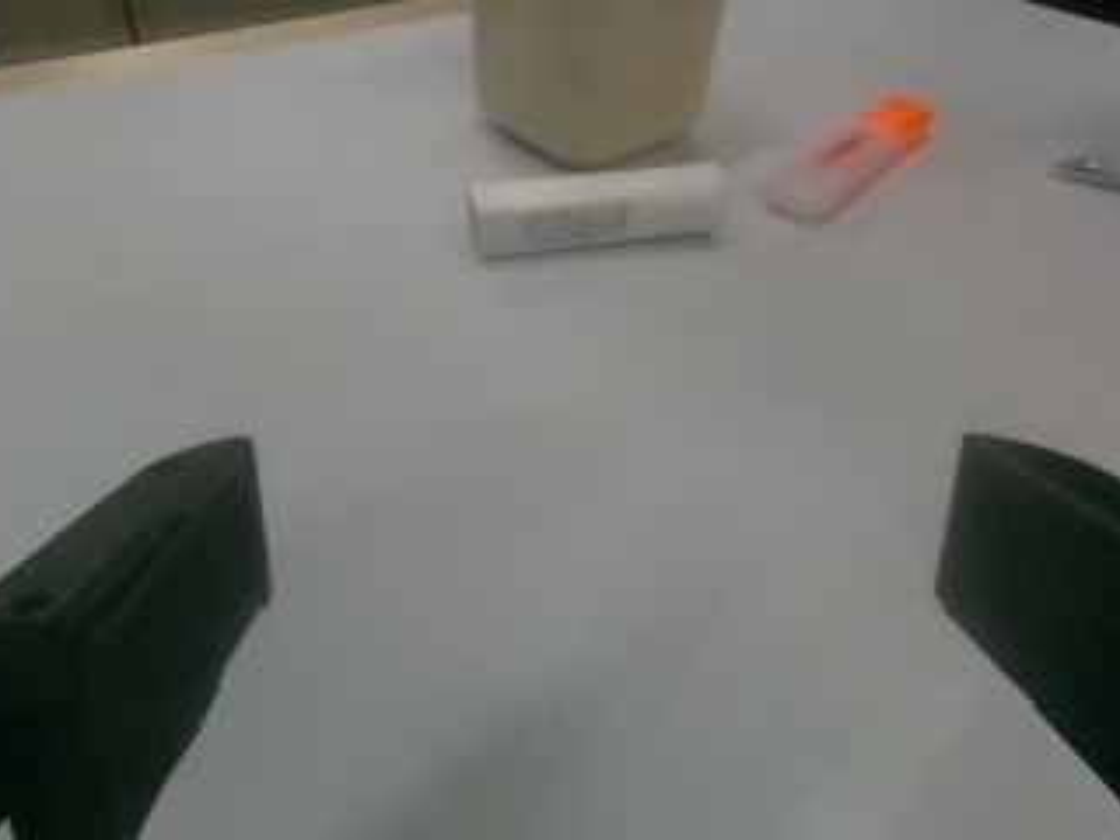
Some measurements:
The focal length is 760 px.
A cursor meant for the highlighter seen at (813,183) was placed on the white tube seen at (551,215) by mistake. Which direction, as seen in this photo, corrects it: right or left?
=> Right.
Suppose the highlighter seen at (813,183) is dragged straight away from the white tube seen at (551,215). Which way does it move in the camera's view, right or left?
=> Right.
